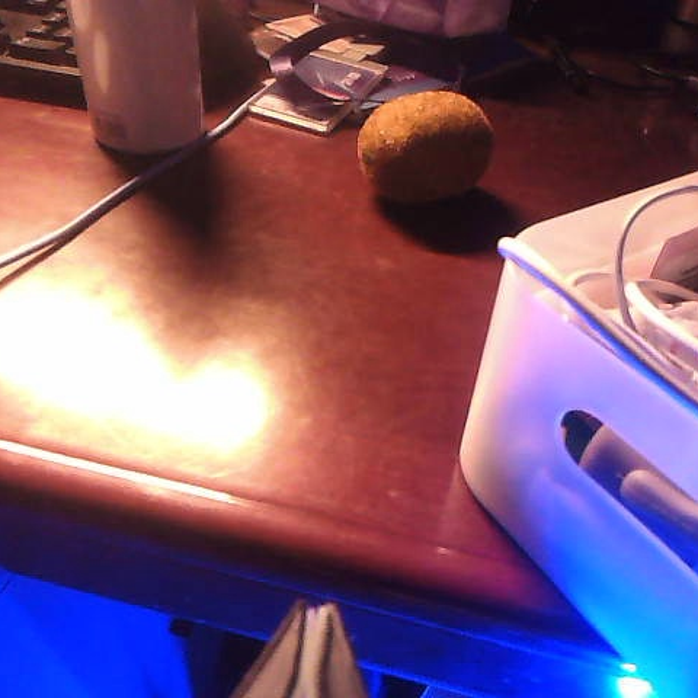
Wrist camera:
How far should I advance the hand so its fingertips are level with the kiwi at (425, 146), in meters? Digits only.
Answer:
0.277
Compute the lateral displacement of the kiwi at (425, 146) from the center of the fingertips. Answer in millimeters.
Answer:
right 29
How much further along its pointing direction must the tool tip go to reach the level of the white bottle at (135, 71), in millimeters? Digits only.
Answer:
318
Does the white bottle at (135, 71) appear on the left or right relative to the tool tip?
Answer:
left
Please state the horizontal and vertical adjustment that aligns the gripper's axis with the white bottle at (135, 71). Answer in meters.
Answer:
left 0.125, up 0.038
